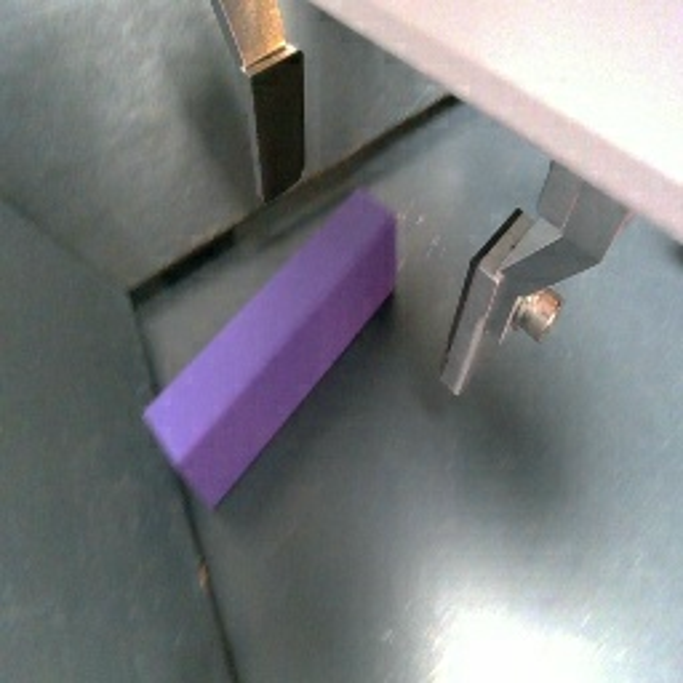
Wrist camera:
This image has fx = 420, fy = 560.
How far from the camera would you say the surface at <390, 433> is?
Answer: 151 millimetres.
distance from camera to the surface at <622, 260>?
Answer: 176 millimetres.
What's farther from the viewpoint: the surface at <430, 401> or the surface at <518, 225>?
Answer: The surface at <430, 401>.
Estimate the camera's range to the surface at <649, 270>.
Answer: 172 millimetres.
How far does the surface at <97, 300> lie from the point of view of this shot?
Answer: 170 millimetres.
